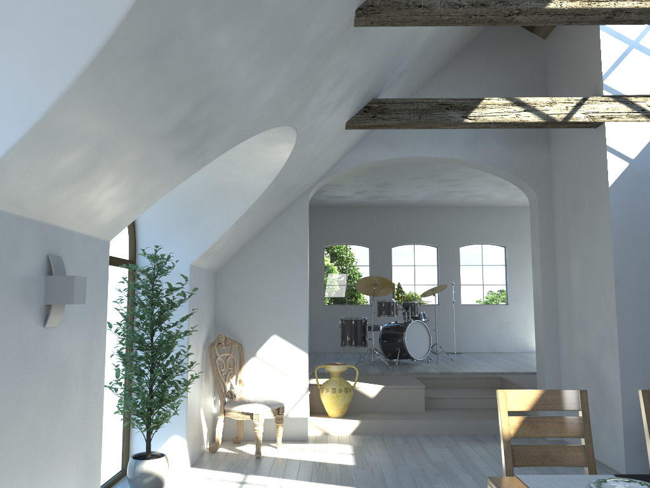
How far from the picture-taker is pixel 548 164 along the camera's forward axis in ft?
20.9

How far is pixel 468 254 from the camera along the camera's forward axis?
37.8 ft

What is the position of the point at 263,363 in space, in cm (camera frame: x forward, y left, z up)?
(615, 68, -131)

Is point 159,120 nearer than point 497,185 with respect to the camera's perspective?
Yes

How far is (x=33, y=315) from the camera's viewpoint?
2.39 m

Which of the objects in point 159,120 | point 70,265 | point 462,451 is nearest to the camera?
point 159,120

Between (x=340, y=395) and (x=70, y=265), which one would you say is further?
(x=340, y=395)

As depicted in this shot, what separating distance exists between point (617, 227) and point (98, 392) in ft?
14.4

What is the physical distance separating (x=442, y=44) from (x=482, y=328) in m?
7.09

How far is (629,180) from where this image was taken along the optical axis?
5.04 m

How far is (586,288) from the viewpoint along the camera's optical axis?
5.50 meters

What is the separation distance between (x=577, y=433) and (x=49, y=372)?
8.48 feet

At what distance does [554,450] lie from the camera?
2.89 m

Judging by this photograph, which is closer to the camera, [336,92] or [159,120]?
[159,120]

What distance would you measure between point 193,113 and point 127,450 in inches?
135

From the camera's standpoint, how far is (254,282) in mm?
6248

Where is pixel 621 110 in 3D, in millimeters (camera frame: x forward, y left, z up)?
(5127, -2703, 1217)

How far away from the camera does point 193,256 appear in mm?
5100

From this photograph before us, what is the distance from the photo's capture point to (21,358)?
230cm

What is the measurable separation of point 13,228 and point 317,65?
1973 mm

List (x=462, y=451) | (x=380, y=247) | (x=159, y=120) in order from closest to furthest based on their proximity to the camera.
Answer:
(x=159, y=120) < (x=462, y=451) < (x=380, y=247)

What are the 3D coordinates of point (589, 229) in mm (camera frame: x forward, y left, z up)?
(5422, -2547, 138)

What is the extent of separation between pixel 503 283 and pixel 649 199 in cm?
659
